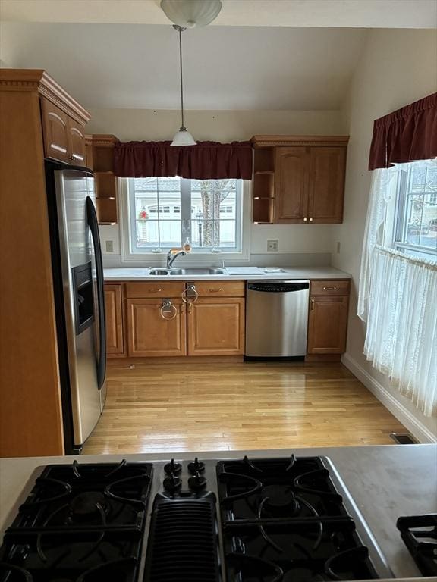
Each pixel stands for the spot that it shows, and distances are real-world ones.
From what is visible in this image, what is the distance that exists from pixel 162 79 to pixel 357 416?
347 centimetres

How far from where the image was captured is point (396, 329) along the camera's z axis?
311 centimetres

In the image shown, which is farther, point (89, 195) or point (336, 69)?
point (336, 69)

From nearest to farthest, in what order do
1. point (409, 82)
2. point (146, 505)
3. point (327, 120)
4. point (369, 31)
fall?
1. point (146, 505)
2. point (409, 82)
3. point (369, 31)
4. point (327, 120)

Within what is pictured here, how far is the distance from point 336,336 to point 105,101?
328 cm

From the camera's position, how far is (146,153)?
4406mm

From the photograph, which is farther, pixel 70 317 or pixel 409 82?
pixel 409 82

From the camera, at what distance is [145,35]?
373cm

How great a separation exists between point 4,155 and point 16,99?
28 centimetres

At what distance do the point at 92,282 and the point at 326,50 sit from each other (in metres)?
2.97

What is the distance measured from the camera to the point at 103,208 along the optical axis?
457 centimetres

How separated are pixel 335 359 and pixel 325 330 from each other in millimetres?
361

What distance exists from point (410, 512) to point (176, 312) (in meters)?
3.38

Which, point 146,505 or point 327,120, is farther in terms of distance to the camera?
point 327,120

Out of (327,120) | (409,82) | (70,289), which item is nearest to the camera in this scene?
(70,289)

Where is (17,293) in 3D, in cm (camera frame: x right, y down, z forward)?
(-109, 1, 237)

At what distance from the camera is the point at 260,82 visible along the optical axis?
13.9 ft

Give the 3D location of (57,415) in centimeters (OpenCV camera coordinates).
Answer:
(-93, 72, 251)

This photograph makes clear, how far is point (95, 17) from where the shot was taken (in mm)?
1885

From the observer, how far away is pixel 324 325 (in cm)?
427

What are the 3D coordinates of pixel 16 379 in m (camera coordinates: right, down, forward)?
(-1.14, 0.50, 2.45)

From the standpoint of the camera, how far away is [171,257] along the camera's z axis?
465 centimetres

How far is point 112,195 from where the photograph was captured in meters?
4.55
